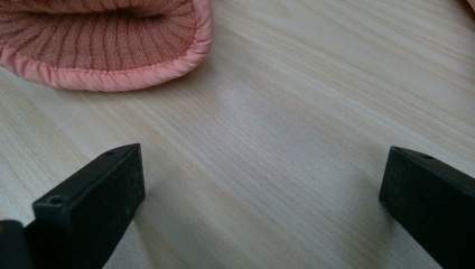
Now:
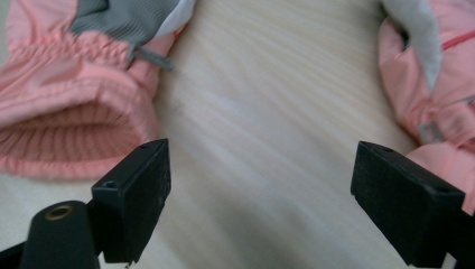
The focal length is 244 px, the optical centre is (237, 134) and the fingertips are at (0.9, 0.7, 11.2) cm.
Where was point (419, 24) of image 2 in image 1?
out of view
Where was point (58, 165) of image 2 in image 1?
[96, 74]
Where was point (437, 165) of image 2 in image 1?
out of view
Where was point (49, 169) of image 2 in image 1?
[86, 80]
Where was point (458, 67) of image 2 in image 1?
out of view
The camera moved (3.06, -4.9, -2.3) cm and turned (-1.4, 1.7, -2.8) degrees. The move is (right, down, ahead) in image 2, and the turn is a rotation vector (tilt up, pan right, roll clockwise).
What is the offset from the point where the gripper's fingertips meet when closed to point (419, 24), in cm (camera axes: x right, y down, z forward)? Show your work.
Same point in image 1: out of view, so can't triangulate
Estimated depth ≈ 14.2 cm
Right of the camera = (x - centre x) * depth / focal length = (419 - 237) * 14.2 / 244 = 10.6 cm
Down from the camera = (y - centre y) * depth / focal length = (24 - 134) * 14.2 / 244 = -6.4 cm
Offset = (right, down, depth) - fingertips = (10.6, -6.4, 14.2) - (0.9, 0.7, 11.2) = (9.7, -7.1, 3.0) cm
Between the fingers? no
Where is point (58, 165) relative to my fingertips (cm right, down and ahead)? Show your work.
Same point in image 1: (96, 74)
Lens distortion: small
With the camera's turn undone = (96, 74) rotated by (1.4, -1.7, 2.8) degrees = (89, 59)
Shift in y = 59 - 165 = -106 px
Pixels from centre = 59 - 134 = -75 px
Depth = (focal length * move down - pixels from centre * move ahead) / shift = (244 * (-4.9) - (-75) * (-2.3)) / (-106) = (-1195.6 - 172.5) / (-106) = -1368.1 / (-106) = 12.9 cm
Right of the camera = (x - centre x) * depth / focal length = (58 - 237) * 12.9 / 244 = -9.5 cm
Down from the camera = (y - centre y) * depth / focal length = (165 - 134) * 12.9 / 244 = 1.6 cm
Offset = (right, down, depth) - fingertips = (-9.5, 1.6, 12.9) - (0.9, 0.7, 11.2) = (-10.4, 0.9, 1.7) cm
Between the fingers? no
